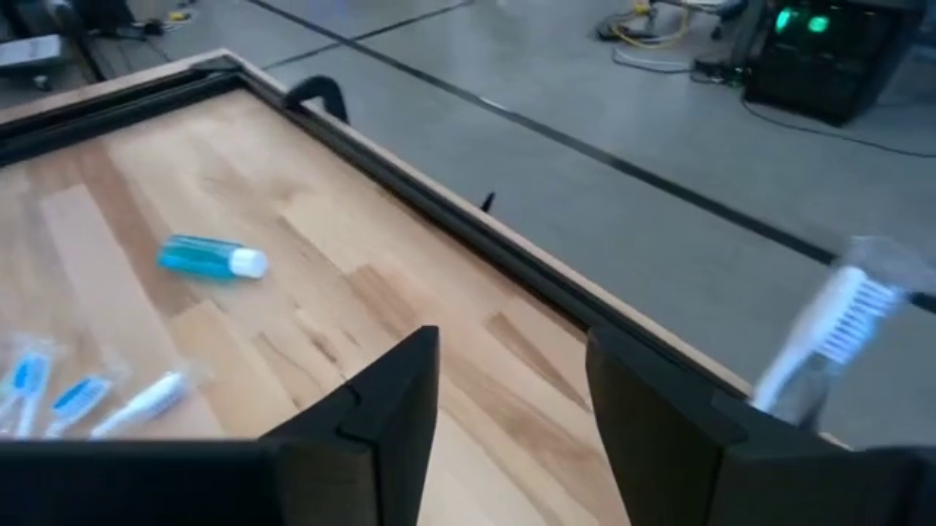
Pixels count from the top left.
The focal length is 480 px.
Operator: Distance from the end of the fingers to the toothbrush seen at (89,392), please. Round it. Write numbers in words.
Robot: thirty-three centimetres
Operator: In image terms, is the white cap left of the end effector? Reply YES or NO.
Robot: YES
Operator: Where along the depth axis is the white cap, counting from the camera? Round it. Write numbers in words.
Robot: thirty-nine centimetres
